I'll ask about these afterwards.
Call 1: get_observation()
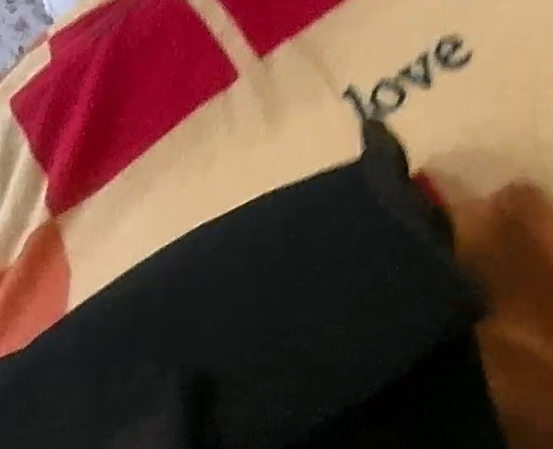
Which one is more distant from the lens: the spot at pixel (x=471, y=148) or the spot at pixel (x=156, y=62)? The spot at pixel (x=156, y=62)
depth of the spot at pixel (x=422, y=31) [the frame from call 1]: 19.2 centimetres
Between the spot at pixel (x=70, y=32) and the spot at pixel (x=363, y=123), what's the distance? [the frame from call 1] 36.1 centimetres
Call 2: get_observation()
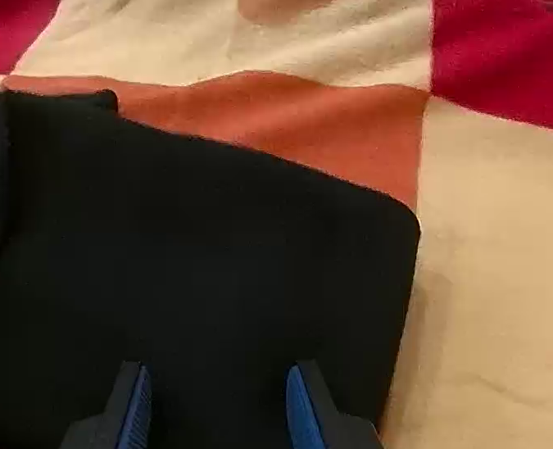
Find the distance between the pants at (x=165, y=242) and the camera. 15.3 centimetres
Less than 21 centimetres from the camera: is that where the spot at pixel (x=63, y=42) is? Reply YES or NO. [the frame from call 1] NO
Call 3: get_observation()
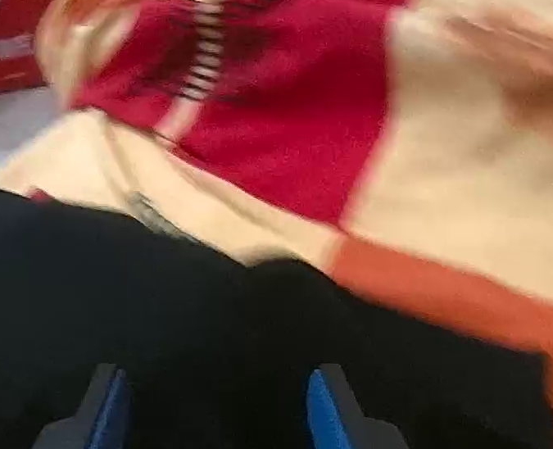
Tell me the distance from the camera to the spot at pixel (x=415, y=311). 20.1 centimetres
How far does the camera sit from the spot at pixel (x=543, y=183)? 22.2 centimetres
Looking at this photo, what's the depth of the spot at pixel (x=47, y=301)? 18.0 centimetres
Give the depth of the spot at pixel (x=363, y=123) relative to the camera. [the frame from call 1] 18.7 centimetres
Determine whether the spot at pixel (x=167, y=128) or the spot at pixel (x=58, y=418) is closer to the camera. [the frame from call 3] The spot at pixel (x=58, y=418)
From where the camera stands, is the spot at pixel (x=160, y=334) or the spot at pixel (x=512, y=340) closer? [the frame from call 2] The spot at pixel (x=160, y=334)
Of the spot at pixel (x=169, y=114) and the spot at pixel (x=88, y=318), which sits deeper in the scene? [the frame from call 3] The spot at pixel (x=169, y=114)
